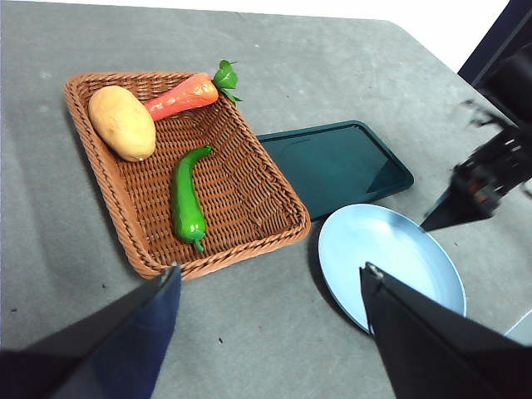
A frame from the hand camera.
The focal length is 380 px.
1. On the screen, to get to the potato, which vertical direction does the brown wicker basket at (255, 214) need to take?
up
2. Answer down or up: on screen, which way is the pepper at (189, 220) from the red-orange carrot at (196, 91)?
down
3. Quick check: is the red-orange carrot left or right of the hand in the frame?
left
